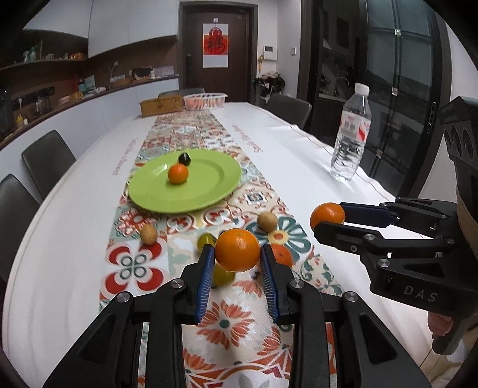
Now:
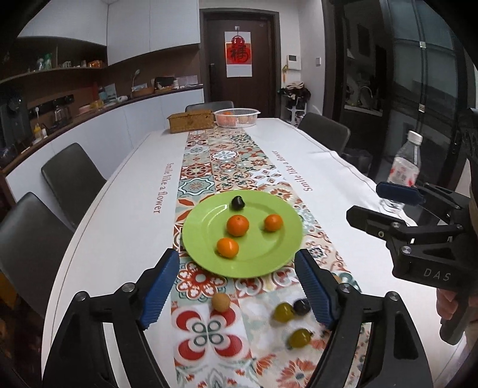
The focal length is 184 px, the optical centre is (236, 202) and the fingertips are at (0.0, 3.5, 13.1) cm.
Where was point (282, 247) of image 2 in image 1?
[216, 189]
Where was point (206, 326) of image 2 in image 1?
[133, 260]
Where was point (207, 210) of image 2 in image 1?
[155, 167]
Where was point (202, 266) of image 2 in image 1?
[139, 206]
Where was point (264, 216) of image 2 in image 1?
[207, 169]
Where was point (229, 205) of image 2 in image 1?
[176, 162]
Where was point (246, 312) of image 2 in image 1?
[172, 246]
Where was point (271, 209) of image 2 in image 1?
[215, 163]
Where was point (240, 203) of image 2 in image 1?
[186, 159]
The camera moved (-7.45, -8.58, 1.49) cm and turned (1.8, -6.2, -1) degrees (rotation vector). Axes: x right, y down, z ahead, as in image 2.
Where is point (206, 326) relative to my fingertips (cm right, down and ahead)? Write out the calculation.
Same point in image 1: (133, 260)
Lens distortion: too large to triangulate
Depth by eye ≈ 20.2 cm
Right of the camera ≈ -4.1 cm
Down from the camera ≈ 16.5 cm
From the fingertips = (right, down, depth) − fingertips = (-4.1, 16.5, 20.2) − (0.0, 3.5, 13.1) = (-4.1, 13.0, 7.1) cm
Would closing now pinch that exact spot? no
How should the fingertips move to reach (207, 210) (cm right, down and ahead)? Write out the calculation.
Same point in image 1: (155, 167)
Lens distortion: too large to triangulate
Depth by eye ≈ 37.3 cm
Right of the camera ≈ -6.0 cm
Down from the camera ≈ 1.5 cm
From the fingertips = (right, down, depth) − fingertips = (-6.0, 1.5, 37.3) − (0.0, 3.5, 13.1) = (-6.0, -2.0, 24.2) cm
Would closing now pinch that exact spot? no
